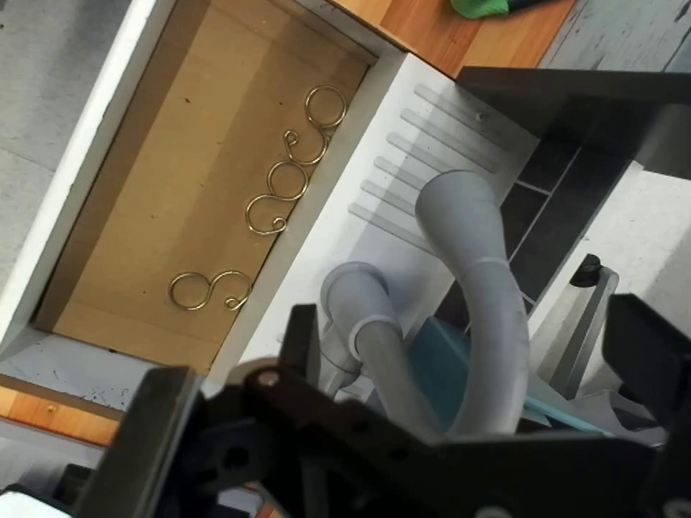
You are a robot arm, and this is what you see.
Measured from the camera, the white sink basin near <85, 144> is 14 inches away.
The spot at pixel <408, 28> has a depth from the camera of 13 inches.
In camera coordinates, the spot at pixel <179, 244> has a depth of 18 inches.
Between the spot at pixel <661, 289> and the spot at pixel <70, 74>, the one more in the foreground is the spot at pixel <70, 74>.
In this image, the depth of the spot at pixel <116, 297> is roughly 18 inches.
distance from the white sink basin near <85, 144> to the spot at pixel <408, 28> is roughly 9 inches
